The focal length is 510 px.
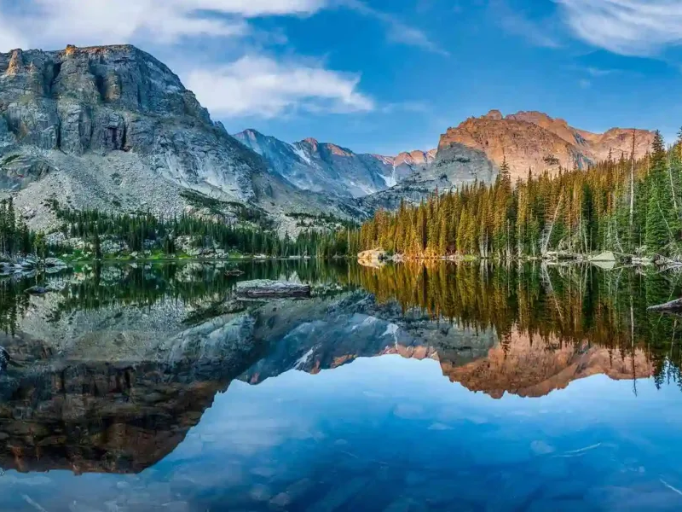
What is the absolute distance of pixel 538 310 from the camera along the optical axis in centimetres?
2727

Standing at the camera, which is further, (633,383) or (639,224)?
(639,224)

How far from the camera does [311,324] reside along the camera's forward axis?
28.3 meters

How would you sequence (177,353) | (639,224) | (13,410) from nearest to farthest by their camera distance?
1. (13,410)
2. (177,353)
3. (639,224)

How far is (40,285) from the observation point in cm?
5675

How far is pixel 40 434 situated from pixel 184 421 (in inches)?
114

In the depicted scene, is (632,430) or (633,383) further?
(633,383)

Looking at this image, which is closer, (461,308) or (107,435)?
(107,435)

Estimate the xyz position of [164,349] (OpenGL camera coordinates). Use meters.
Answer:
(-7.20, -3.81, -20.76)

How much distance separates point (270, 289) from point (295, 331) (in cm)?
1864

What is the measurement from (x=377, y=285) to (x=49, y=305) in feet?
97.0

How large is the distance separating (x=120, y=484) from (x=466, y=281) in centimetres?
4431

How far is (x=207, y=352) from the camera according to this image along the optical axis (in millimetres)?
20398

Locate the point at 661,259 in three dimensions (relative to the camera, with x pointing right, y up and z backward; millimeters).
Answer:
(41198, -508, -64958)

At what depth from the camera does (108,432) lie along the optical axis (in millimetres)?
10941

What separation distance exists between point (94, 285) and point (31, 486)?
5537 centimetres

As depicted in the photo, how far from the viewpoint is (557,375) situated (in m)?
14.7

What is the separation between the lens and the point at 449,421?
37.3 ft

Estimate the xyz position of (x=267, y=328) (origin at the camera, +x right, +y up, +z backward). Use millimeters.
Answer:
(-3900, -3864, -26931)

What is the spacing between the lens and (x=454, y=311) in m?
29.0

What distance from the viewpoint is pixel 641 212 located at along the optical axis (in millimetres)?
76541

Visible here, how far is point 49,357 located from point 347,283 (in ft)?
131

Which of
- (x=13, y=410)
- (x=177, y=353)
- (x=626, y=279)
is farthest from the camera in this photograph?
(x=626, y=279)
